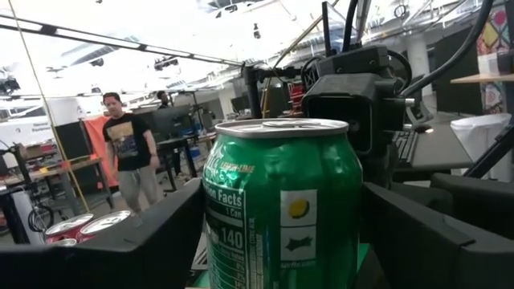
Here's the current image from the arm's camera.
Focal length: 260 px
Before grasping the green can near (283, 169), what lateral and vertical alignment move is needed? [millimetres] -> Left by 3 millimeters, up by 20 millimeters.
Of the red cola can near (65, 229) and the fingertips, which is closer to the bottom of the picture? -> The red cola can near (65, 229).
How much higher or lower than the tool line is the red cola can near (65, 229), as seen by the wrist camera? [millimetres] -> Down by 139 millimeters.
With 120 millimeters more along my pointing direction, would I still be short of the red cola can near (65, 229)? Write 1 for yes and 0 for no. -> 1
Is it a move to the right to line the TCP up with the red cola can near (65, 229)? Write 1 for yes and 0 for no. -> 0
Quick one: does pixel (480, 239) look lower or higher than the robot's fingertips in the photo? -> Lower.
